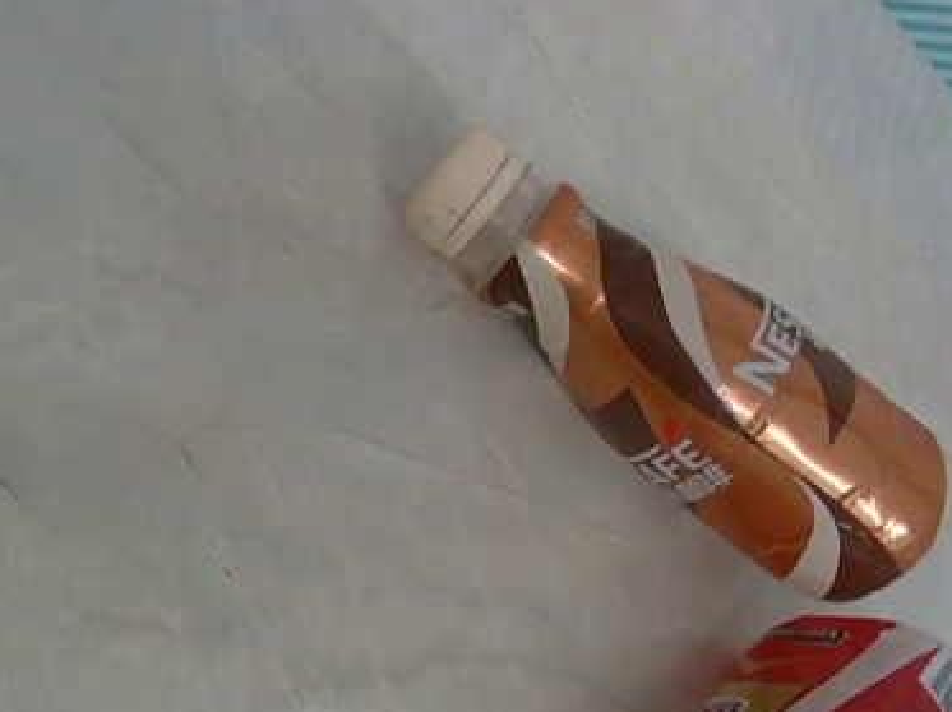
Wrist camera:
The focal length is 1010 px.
Question: Please check if the brown-labelled bottle's width goes beyond 8 centimetres. True or false?
Answer: False

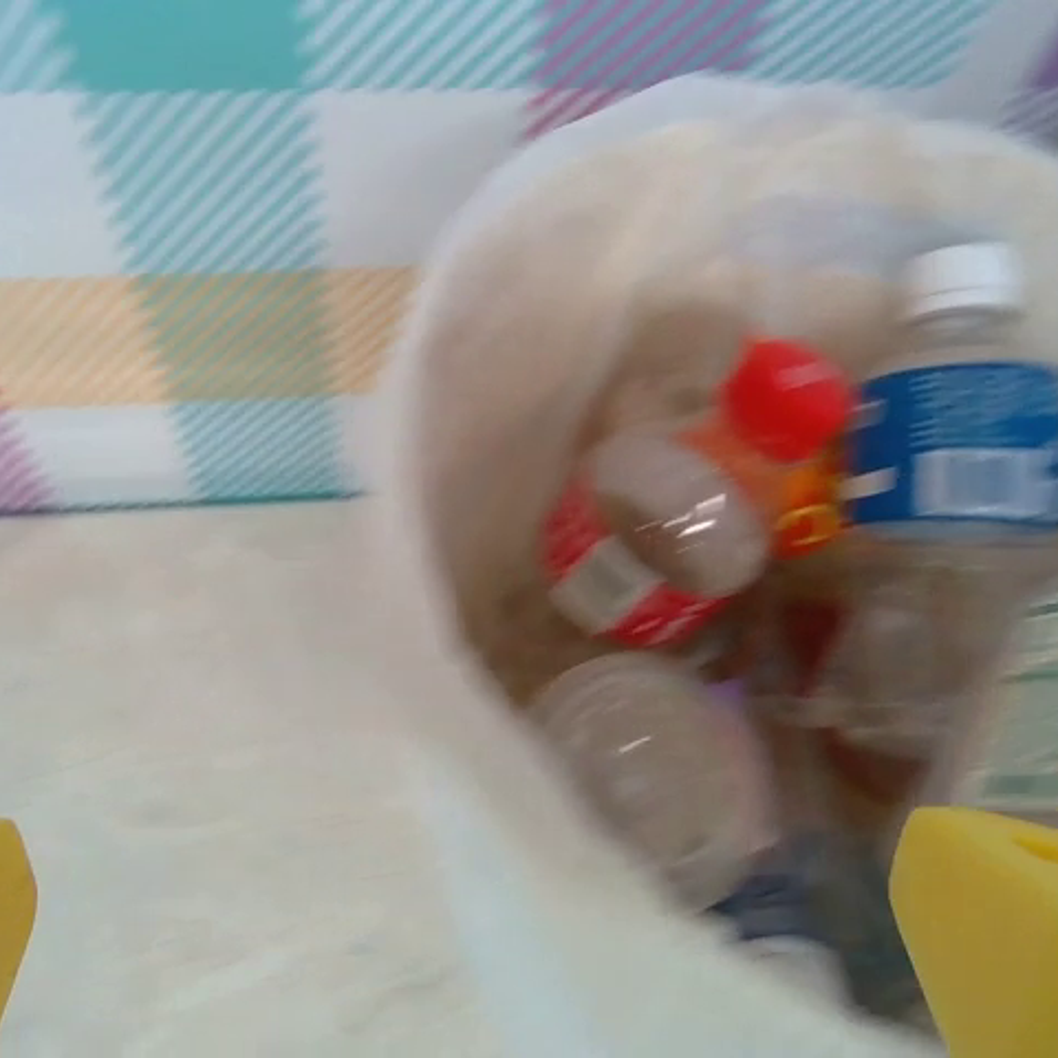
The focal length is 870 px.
Question: Please check if the red cap's width goes beyond 2 centimetres. True or false?
Answer: True

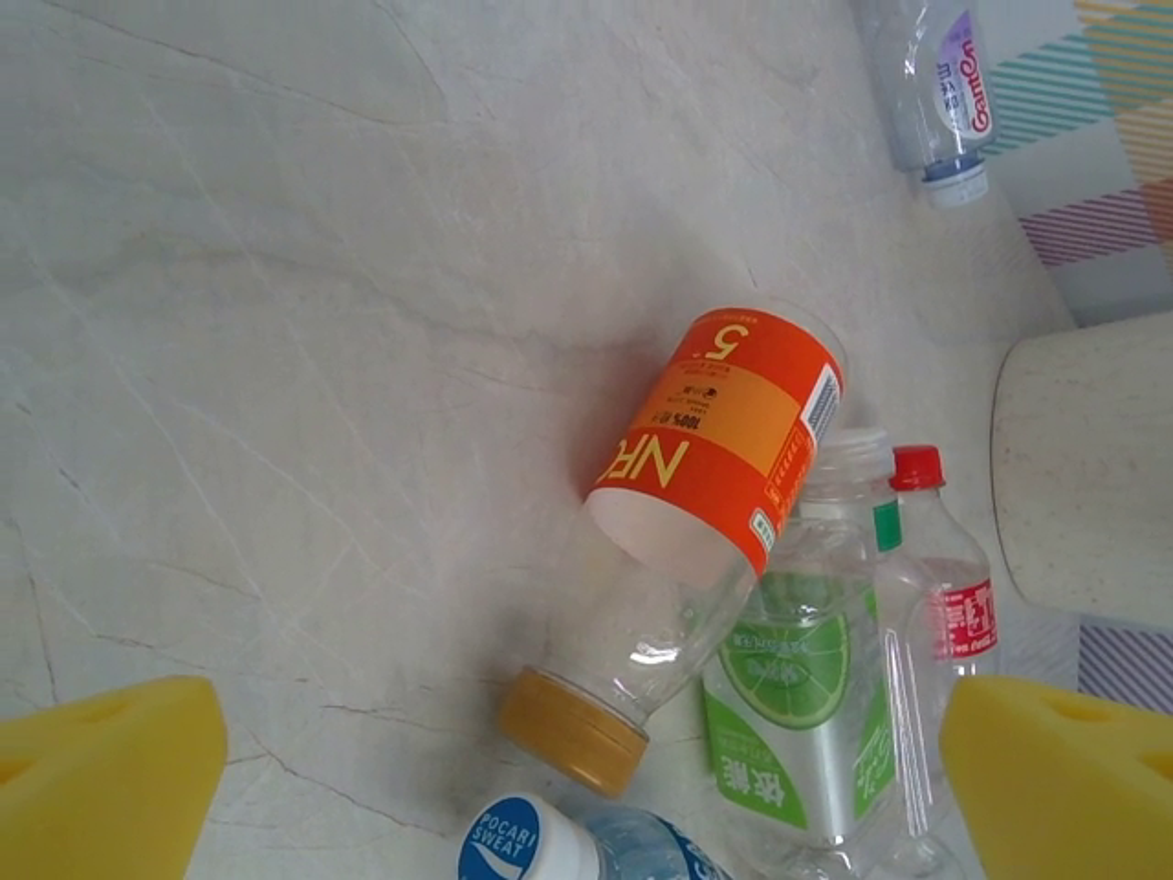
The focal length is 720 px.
Question: Please check if the orange-label bottle near x=730, y=422's width goes beyond 3 centimetres. True or false?
Answer: True

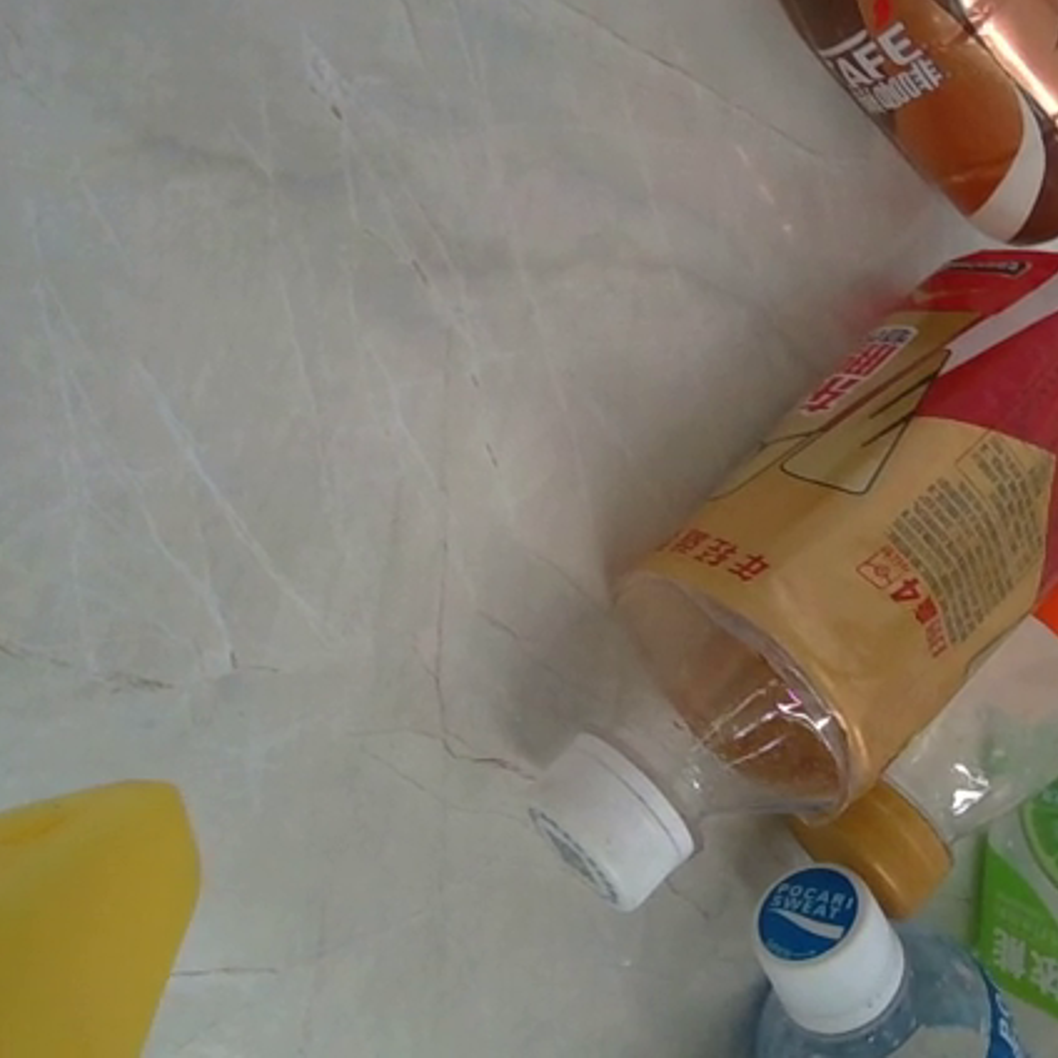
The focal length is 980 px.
Question: Please check if the white cap near x=597, y=809's width goes beyond 1 centimetre. True or false?
Answer: True

